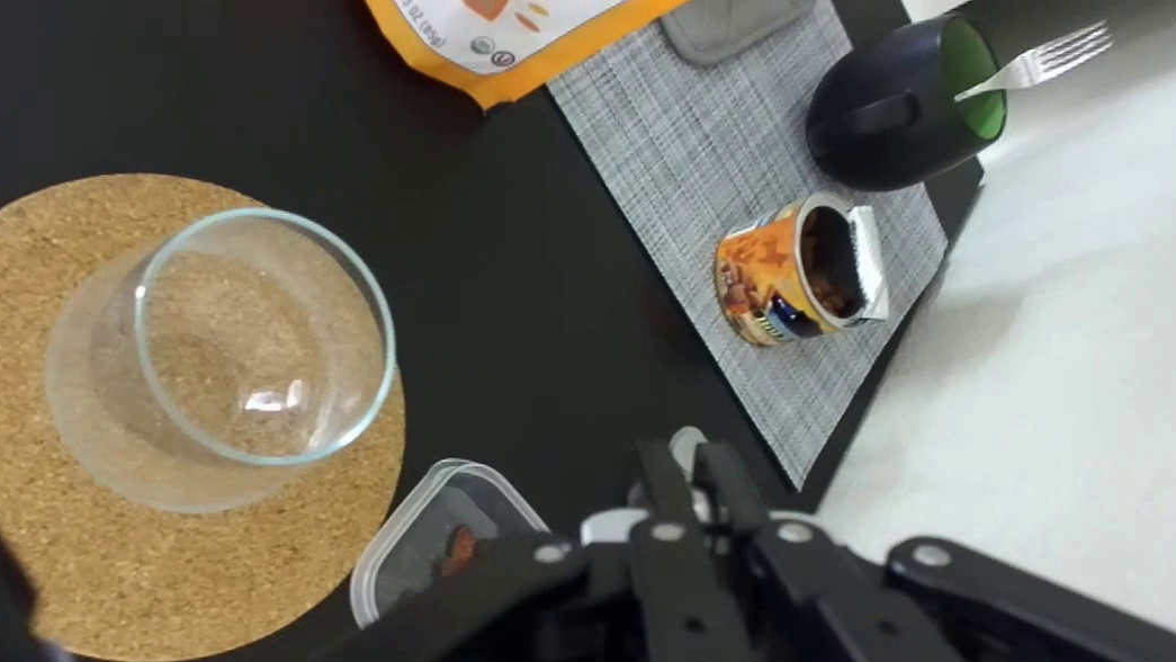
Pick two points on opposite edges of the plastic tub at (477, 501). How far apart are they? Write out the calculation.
Physical size ≈ 7.9 cm
Edges: (354, 568), (513, 486)
Size in pixels = √((513 - 354)² + (568 - 486)²) = 179 px
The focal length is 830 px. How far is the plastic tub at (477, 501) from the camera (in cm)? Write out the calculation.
Depth = focal length × physical size / size in pixels = 830 × 7.9 / 179 = 36.6 cm
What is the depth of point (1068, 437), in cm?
48.8
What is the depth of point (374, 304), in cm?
24.7
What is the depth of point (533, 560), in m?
0.12
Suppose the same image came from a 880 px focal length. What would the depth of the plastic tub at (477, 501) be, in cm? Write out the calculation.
Depth = focal length × physical size / size in pixels = 880 × 7.9 / 179 = 38.8 cm
